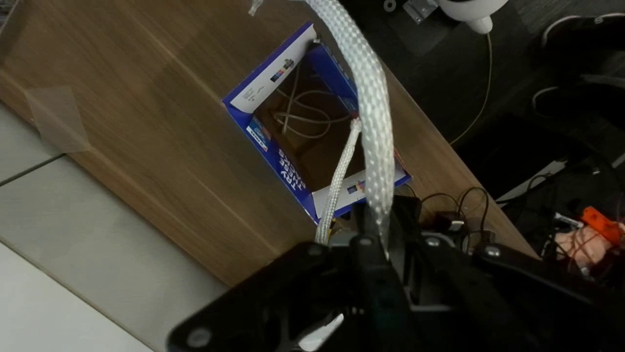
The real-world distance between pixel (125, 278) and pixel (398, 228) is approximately 710 millimeters.
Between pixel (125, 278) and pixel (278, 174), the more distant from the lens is pixel (125, 278).
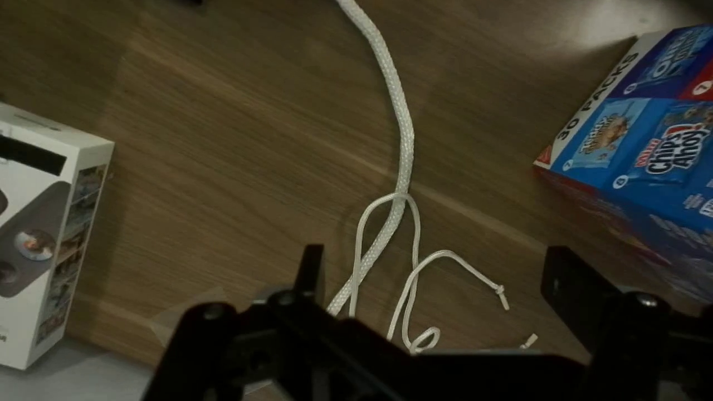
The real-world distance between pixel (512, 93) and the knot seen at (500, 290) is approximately 212 millimeters.
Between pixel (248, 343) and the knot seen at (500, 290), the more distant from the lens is the knot seen at (500, 290).
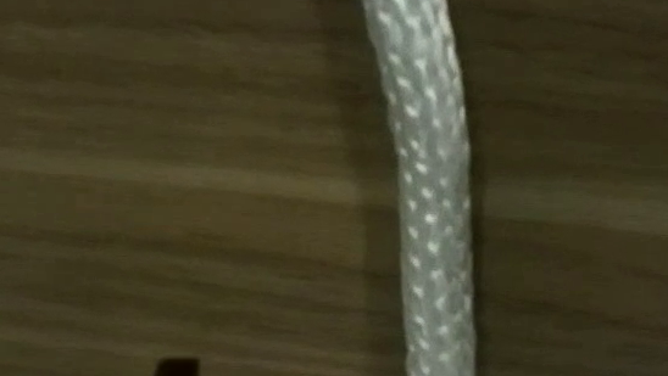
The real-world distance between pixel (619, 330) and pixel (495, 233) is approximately 34 millimeters.
